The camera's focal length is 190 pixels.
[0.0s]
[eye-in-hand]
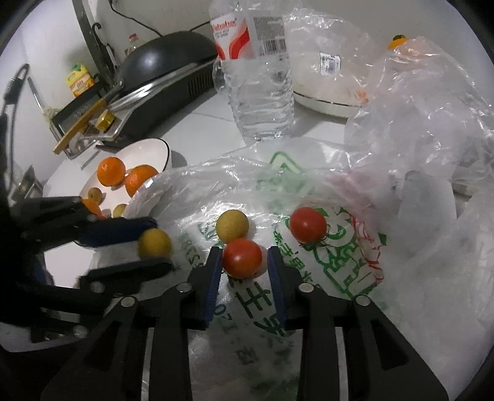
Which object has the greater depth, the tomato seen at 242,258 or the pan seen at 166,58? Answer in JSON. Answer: {"answer": "pan"}
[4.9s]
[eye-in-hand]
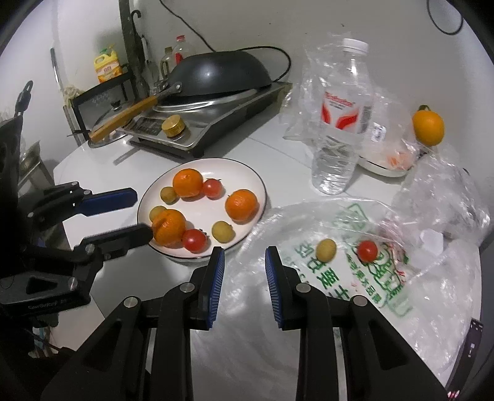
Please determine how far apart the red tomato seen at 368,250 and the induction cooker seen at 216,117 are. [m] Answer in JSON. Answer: {"answer_m": 0.311}
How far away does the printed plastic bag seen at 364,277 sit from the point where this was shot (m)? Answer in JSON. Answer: {"answer_m": 0.180}
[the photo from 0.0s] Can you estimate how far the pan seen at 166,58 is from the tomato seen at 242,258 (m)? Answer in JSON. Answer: {"answer_m": 0.433}
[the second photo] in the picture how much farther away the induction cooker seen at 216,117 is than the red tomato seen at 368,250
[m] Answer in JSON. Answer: {"answer_m": 0.126}
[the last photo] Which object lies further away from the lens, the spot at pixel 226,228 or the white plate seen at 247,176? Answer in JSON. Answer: {"answer": "white plate seen at 247,176"}
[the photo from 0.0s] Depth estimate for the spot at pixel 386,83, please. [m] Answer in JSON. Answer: {"answer_m": 0.078}
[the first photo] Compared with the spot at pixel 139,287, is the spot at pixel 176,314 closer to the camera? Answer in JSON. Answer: {"answer": true}
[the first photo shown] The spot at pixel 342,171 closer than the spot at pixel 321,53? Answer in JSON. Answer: {"answer": true}
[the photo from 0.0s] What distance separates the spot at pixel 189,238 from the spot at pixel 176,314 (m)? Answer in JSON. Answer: {"answer_m": 0.103}
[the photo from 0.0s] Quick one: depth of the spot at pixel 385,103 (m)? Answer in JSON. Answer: {"answer_m": 0.083}
